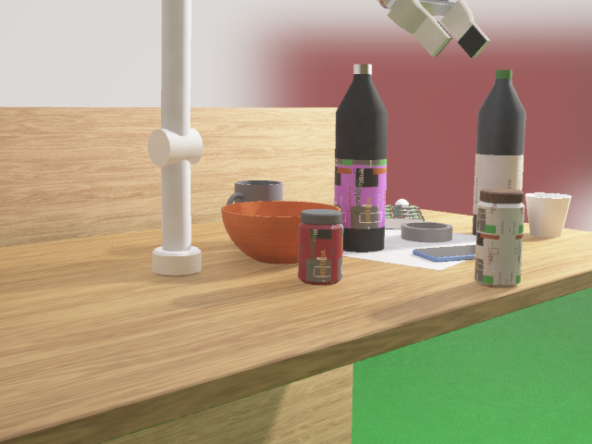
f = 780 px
Query: Which sits further from the lens, the bottle at (362,164) or the spot at (482,236)?
Result: the bottle at (362,164)
Query: What is the depth value of the jar at (320,247)? In millimetres, please.
Result: 1065 millimeters
Query: How far from the camera would you say the spot at (499,253) is? In millimetres, please.
Result: 1060 millimeters
Query: Work out whether the spot at (384,398) or the spot at (195,216) is the more distant one.
Result: the spot at (384,398)
